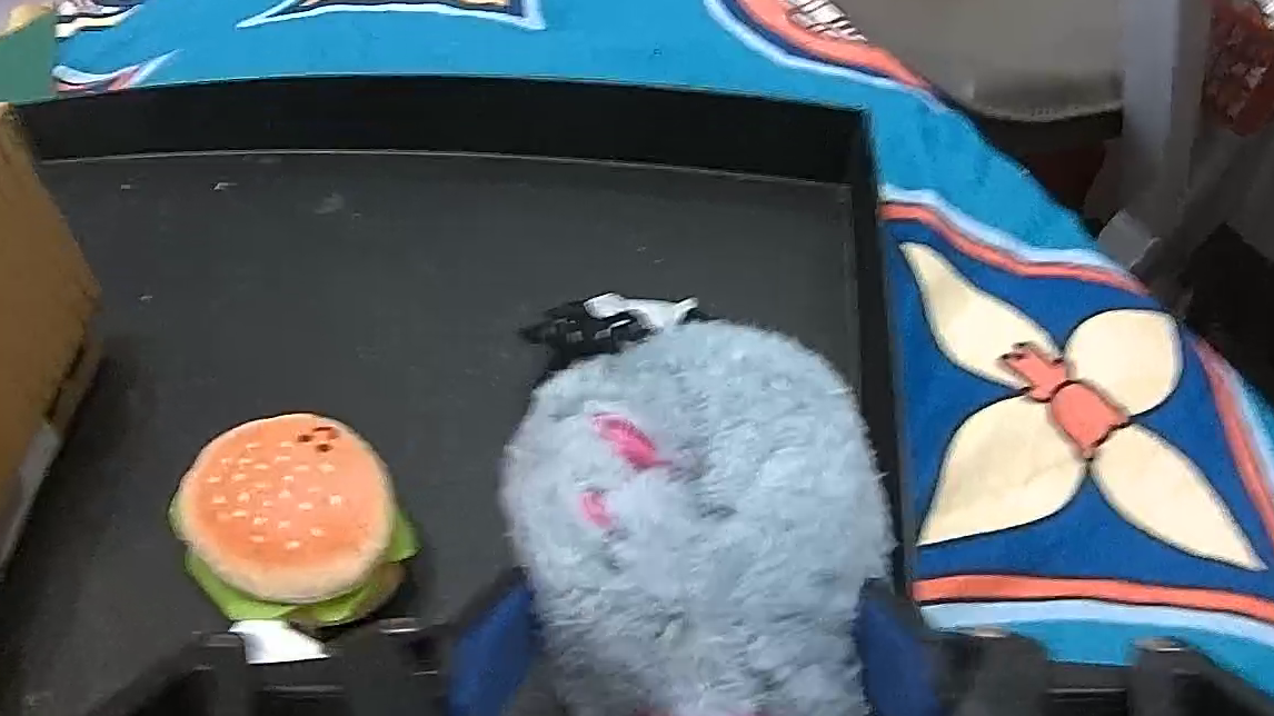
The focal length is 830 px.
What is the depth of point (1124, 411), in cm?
22.5
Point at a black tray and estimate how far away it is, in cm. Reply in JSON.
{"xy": [336, 247], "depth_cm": 24.5}
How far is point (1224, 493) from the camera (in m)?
0.209
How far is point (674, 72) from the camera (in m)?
0.328
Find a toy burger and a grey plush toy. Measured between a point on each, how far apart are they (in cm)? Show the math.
Toy burger: at (286, 518), depth ≈ 15.4 cm
Grey plush toy: at (687, 488), depth ≈ 12.4 cm
Offset across the image ≈ 8.4 cm
Depth offset = 15.4 − 12.4 = 3.0 cm
Total distance = √(offset across the image² + depth offset²) = √(8.4² + 3.0²) = 8.9 cm
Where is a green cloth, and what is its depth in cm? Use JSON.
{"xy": [27, 46], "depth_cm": 36.6}
